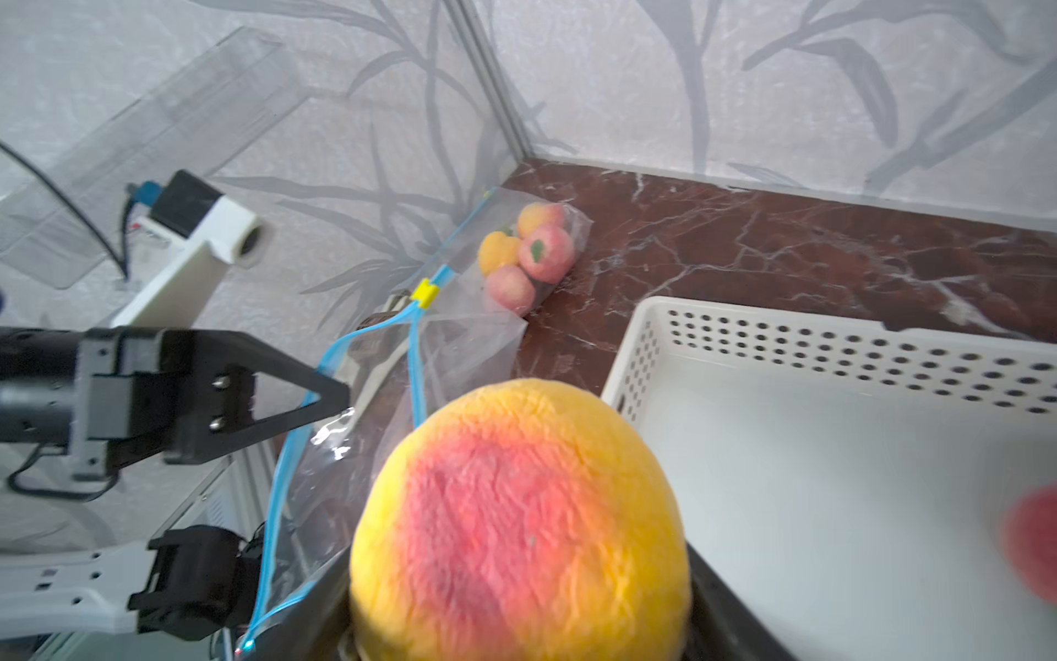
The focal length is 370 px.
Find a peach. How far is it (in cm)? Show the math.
Position in the image: (545, 253)
Edges: (529, 275), (565, 232)
Size in pixels = sqrt((565 - 529)^2 + (275 - 232)^2) = 56 px
Actual size ≈ 7.3 cm
Depth = focal length * actual size / size in pixels = 370 * 7.3 / 56 = 48.2 cm
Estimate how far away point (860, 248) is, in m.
0.386
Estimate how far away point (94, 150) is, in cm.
44.9
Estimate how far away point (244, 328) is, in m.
0.622
